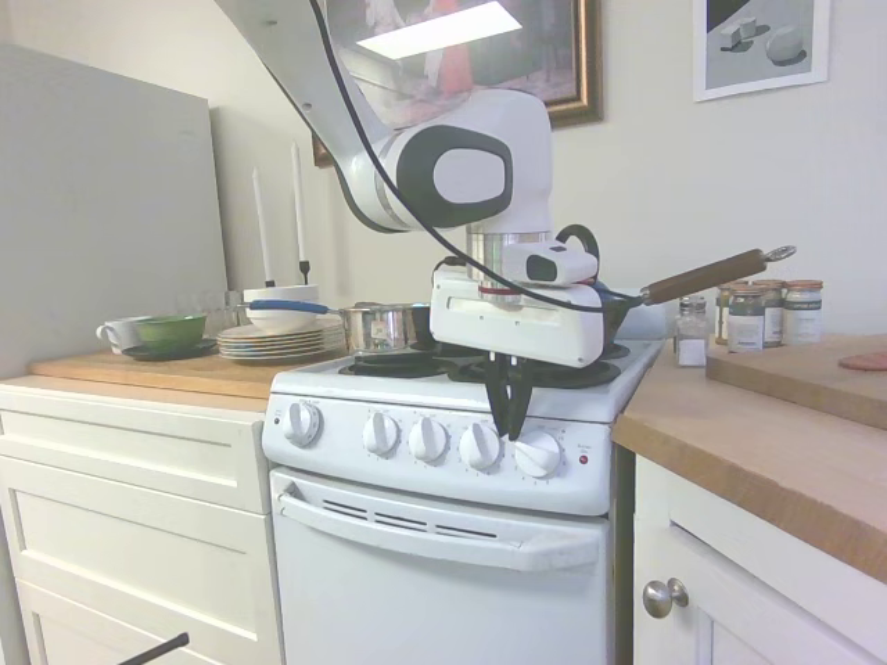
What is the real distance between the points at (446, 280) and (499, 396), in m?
0.139
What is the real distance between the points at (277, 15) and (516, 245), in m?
0.269
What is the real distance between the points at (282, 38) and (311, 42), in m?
0.038
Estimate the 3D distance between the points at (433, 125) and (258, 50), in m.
0.158
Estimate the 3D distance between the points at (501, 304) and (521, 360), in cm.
6.2
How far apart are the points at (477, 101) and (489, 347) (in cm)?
23.9
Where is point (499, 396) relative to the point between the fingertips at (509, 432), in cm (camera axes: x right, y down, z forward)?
-1.2, -4.2, -1.5
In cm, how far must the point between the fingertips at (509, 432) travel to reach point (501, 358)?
8.9
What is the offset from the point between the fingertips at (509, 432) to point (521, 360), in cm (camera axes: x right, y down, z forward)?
0.7, -8.2, -4.4
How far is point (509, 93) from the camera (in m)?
0.491
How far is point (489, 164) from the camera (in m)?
0.467
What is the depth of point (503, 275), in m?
0.522
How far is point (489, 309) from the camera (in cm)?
57.2
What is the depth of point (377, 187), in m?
0.492
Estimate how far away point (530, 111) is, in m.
0.495
